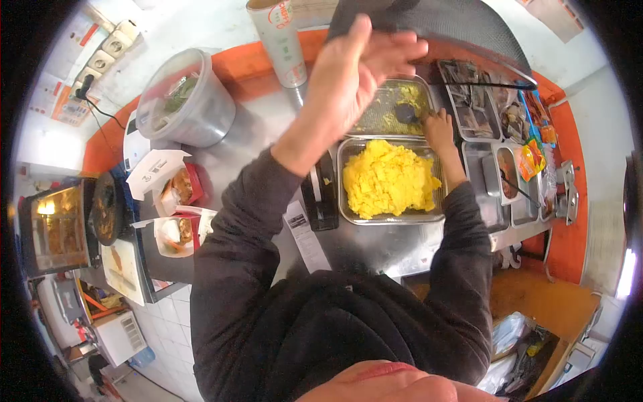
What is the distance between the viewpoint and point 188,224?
0.507 meters

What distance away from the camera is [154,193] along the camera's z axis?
0.485m

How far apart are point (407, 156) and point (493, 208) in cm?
37.0

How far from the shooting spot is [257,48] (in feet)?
1.342

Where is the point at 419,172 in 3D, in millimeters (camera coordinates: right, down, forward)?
(226, -75, 468)

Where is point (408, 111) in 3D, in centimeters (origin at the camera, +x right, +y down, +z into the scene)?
(23.5, -26.2, 52.1)

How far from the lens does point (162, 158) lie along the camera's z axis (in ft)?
1.391

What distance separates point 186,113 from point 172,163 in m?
0.219

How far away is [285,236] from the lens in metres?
0.616

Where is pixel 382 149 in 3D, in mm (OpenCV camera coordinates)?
(134, -130, 478)

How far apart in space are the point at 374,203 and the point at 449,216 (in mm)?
188

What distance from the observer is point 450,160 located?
37.0 cm

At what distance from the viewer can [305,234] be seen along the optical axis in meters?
0.533

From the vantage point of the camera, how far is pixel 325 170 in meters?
0.438

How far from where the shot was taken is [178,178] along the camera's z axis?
1.711ft
